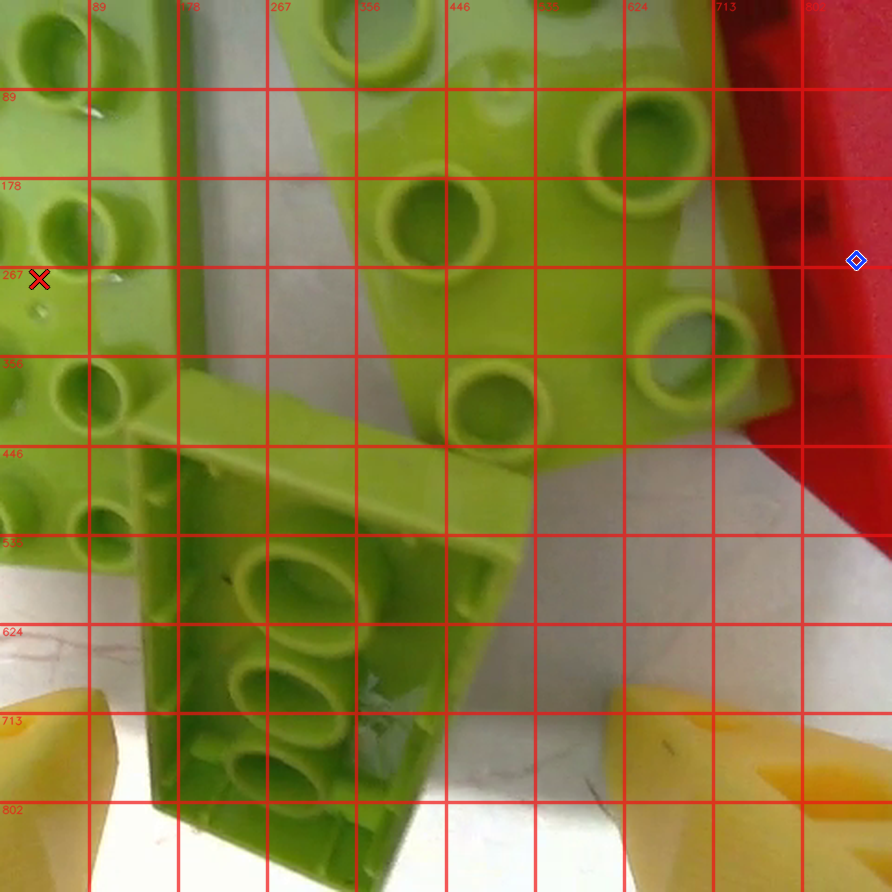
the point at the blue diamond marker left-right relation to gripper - right
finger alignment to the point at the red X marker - 3.4 cm left; 5.4 cm up
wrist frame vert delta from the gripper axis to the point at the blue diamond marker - 6.3 cm up
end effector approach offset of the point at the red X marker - 1.0 cm
